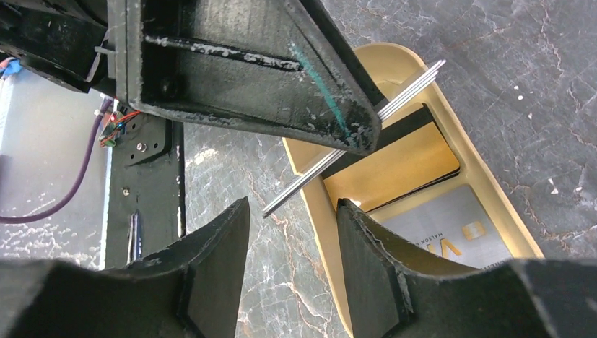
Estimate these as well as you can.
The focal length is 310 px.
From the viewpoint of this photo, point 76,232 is 15.1 inches away.
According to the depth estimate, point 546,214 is 6.9 inches from the camera.
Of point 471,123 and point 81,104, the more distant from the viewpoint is point 81,104.
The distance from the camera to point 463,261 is 7.2 inches.
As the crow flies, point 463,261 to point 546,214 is 2.0 inches.
